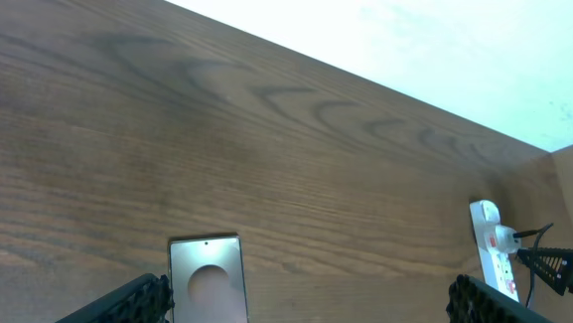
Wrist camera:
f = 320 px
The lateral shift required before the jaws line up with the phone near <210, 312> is 4.1 in to the left.
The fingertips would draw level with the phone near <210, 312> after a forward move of 6.6 in.
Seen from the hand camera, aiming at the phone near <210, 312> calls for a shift down.
